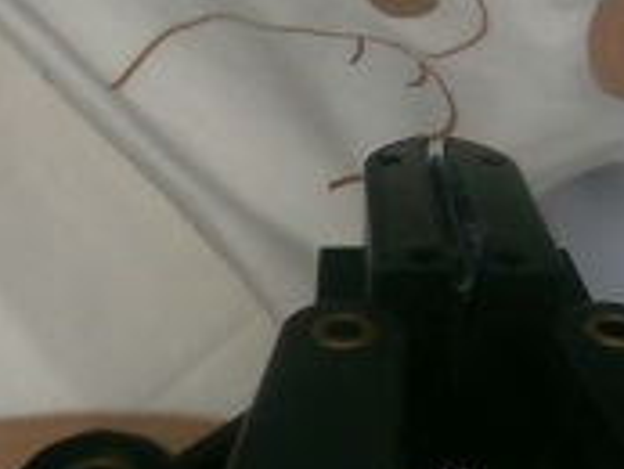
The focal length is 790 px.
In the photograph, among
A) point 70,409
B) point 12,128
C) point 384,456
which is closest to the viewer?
point 384,456

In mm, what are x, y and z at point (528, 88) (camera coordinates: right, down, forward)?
(54, -37, 191)

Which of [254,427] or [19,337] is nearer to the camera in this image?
[254,427]

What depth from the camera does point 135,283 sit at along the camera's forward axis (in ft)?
0.550

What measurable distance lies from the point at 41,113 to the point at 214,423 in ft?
0.280

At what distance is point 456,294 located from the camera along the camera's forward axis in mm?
78

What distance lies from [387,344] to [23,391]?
109 millimetres

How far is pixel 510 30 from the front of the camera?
0.202 meters

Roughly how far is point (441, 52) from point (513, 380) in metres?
0.134

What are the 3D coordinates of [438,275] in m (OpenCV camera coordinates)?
(0.013, 0.004, 0.078)

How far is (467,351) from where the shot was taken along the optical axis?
80 millimetres

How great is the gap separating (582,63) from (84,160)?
125mm

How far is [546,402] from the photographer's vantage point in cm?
7.5

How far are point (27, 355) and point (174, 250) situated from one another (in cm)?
3.5

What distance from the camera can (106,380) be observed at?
6.27 inches

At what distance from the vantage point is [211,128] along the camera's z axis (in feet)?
0.431

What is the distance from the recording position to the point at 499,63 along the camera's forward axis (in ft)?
0.643

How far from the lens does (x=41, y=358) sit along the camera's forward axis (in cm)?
16.1

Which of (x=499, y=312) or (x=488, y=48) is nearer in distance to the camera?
(x=499, y=312)

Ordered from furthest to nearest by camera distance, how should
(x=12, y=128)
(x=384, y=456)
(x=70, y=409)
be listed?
1. (x=12, y=128)
2. (x=70, y=409)
3. (x=384, y=456)

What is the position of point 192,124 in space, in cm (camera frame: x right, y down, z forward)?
(-2.0, -1.9, 13.1)

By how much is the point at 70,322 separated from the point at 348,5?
0.103 m
